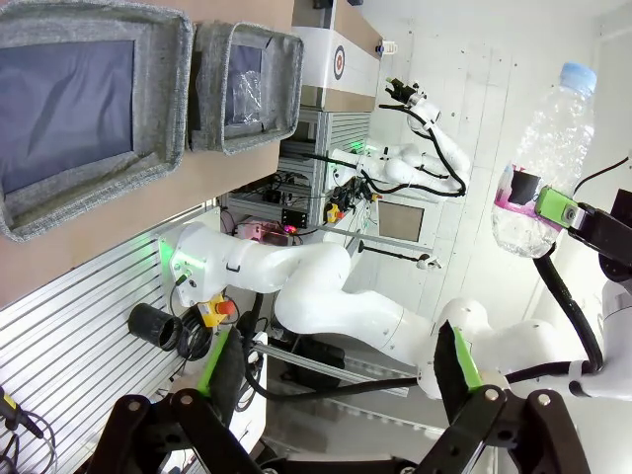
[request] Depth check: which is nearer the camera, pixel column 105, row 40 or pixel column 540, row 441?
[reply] Pixel column 540, row 441.
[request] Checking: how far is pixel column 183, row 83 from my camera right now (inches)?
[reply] ~16.5 inches.
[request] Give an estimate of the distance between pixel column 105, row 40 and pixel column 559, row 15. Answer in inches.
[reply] ~143.9 inches.
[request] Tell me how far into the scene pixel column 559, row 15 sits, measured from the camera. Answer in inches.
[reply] ~89.8 inches.
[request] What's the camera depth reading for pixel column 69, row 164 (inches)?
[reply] ~13.8 inches.
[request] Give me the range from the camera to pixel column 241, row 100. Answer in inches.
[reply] ~26.5 inches.
